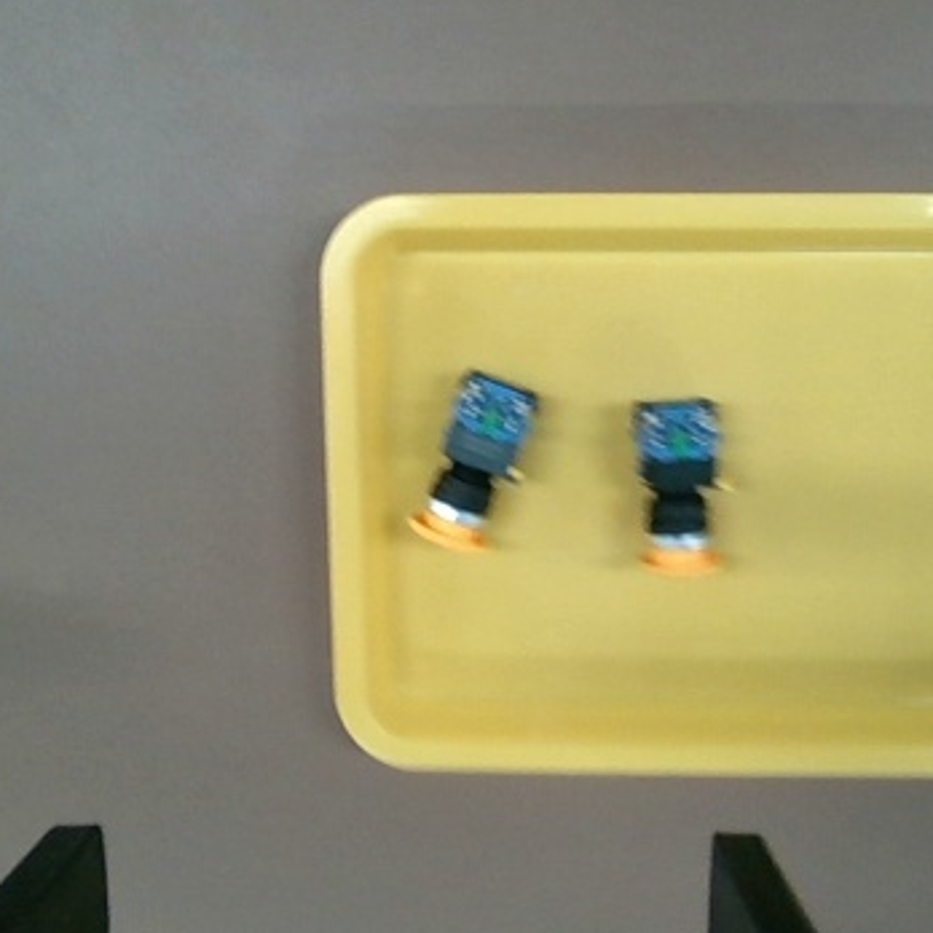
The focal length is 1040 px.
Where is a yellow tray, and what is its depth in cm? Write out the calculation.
Position in the image: (891, 349)
Edges: (714, 197), (714, 773)
Apparent size = 773 - 197 = 576 px
True size ≈ 26.6 cm
Depth = focal length × true size / apparent size = 1040 × 26.6 / 576 = 48.0 cm
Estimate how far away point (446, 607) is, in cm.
50.7
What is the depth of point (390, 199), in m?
0.44
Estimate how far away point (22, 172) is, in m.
0.47
